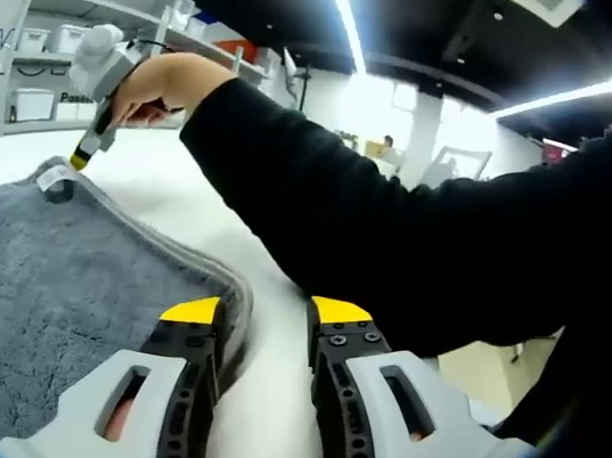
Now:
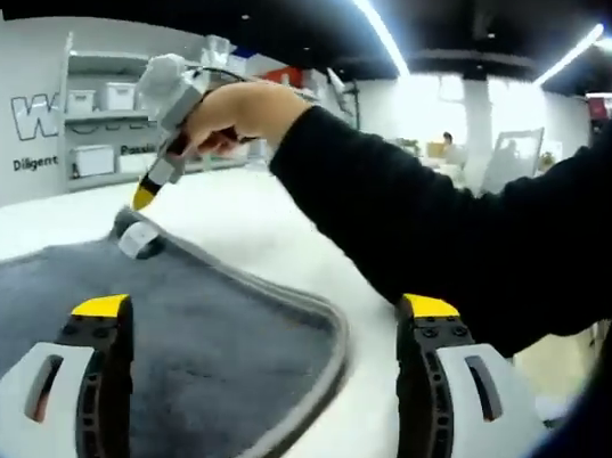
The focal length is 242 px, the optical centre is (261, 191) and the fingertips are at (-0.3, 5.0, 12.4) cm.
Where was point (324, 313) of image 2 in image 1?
[227, 281]
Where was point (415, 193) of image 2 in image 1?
[334, 177]
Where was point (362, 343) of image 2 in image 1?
[267, 319]
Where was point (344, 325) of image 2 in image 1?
[247, 295]
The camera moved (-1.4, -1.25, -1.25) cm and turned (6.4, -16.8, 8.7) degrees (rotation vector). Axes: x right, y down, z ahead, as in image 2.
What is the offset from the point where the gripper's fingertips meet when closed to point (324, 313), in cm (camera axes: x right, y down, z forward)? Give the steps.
Match in image 1: (227, 281)
Lens distortion: too large to triangulate
Depth ≈ 15.4 cm
Right of the camera ≈ 4.5 cm
Down from the camera ≈ 8.8 cm
From the fingertips = (right, down, depth) − fingertips = (4.5, 8.8, 15.4) − (-0.3, 5.0, 12.4) = (4.8, 3.8, 3.0) cm
Between the fingers? no
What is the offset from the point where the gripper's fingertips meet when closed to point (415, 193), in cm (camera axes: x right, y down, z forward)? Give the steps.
Match in image 1: (334, 177)
Lens distortion: too large to triangulate
Depth ≈ 15.2 cm
Right of the camera ≈ 11.3 cm
Down from the camera ≈ 0.1 cm
From the fingertips = (right, down, depth) − fingertips = (11.3, 0.1, 15.2) − (-0.3, 5.0, 12.4) = (11.6, -4.9, 2.8) cm
Between the fingers? no
